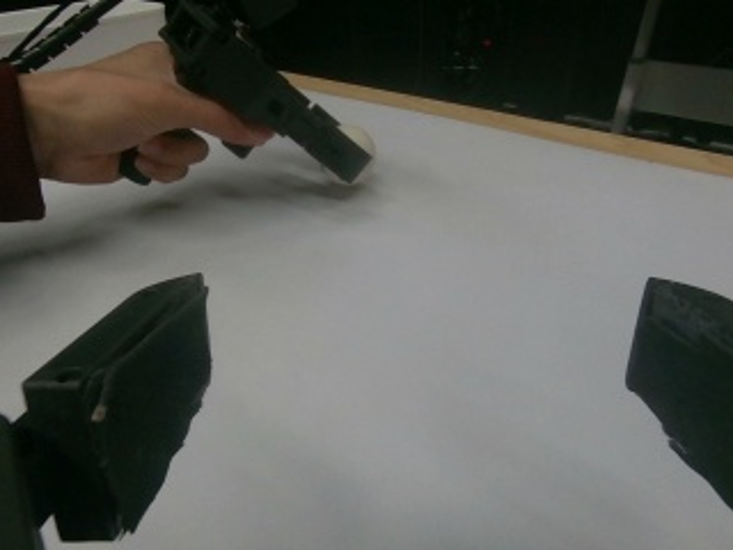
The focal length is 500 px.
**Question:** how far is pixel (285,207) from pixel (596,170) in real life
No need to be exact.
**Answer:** Roughly 0.23 m in a straight line.

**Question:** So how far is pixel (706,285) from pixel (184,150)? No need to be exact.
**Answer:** Around 0.31 m.

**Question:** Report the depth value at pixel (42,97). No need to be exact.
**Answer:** Somewhere near 0.26 m.

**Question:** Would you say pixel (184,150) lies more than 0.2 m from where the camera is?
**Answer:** yes

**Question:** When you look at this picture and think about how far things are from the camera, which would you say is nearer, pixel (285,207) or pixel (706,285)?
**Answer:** Pixel (706,285) sits closer.

